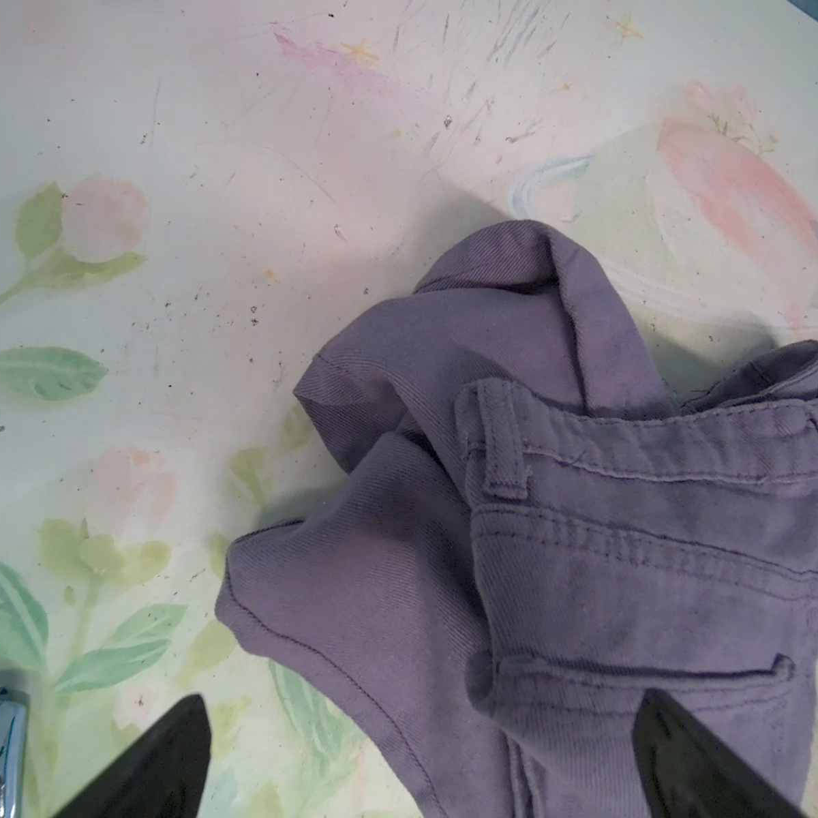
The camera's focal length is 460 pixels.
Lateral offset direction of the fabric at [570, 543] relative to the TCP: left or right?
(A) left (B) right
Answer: B
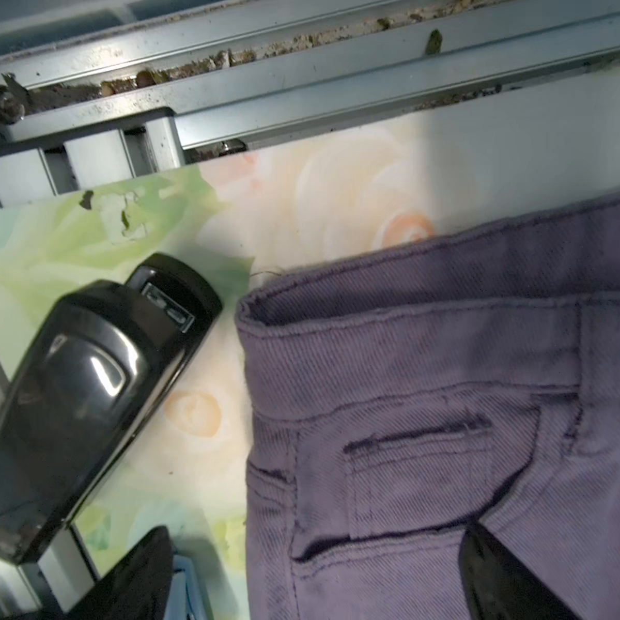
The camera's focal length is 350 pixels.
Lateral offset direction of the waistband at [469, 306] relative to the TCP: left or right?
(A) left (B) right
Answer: B
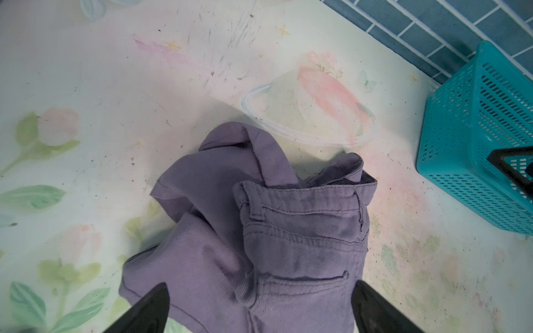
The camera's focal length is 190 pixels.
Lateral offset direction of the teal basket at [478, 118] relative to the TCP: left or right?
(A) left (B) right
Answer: B
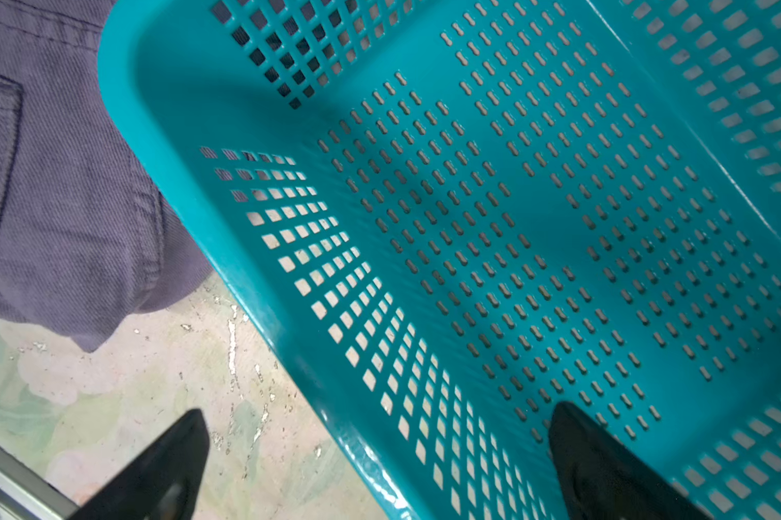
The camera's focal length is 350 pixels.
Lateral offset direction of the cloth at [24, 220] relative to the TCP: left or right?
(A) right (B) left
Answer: B
